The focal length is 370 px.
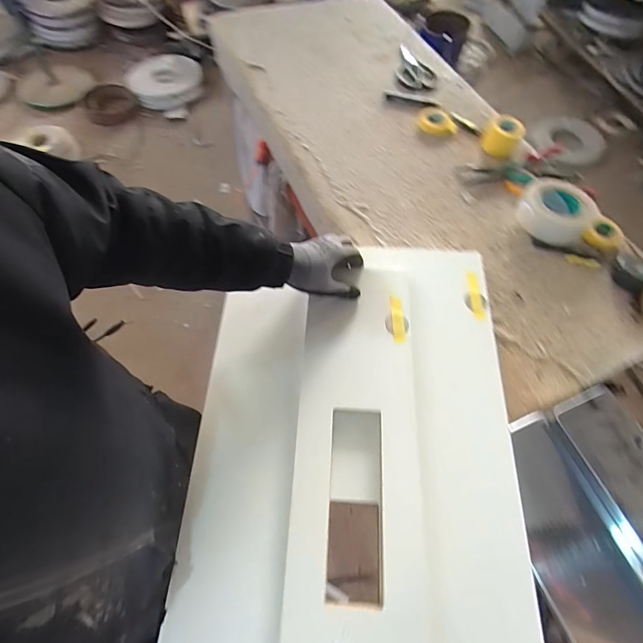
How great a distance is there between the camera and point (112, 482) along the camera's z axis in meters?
0.291

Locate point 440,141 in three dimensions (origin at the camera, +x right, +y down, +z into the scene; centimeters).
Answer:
(25.7, -38.8, 80.4)

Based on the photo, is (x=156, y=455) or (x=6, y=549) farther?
(x=156, y=455)

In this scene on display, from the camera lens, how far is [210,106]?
201.2cm

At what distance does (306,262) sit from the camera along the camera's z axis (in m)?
0.519

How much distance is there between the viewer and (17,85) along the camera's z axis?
6.786 feet

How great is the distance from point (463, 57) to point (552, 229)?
228.0 cm

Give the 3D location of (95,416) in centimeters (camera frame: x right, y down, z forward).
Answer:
(-15.6, 6.5, 25.6)

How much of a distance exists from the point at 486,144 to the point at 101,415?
2.818 ft

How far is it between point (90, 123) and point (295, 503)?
238.8 cm

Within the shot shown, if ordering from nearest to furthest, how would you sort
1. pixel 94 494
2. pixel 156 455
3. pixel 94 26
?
1. pixel 94 494
2. pixel 156 455
3. pixel 94 26

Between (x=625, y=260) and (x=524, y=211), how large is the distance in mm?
187

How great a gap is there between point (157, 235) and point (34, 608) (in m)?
0.337

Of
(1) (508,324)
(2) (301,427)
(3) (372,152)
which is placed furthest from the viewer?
(3) (372,152)

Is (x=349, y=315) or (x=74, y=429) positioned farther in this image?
(x=349, y=315)

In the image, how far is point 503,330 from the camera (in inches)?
23.44

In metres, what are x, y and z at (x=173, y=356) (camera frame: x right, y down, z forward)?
(-0.617, 0.146, 1.552)

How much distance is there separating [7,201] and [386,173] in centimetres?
66.3

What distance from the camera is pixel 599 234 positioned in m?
0.684

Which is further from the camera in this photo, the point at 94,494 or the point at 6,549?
the point at 94,494

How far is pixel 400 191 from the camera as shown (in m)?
0.728

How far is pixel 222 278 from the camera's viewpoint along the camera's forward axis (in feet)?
1.595

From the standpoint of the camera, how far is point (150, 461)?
1.257 ft
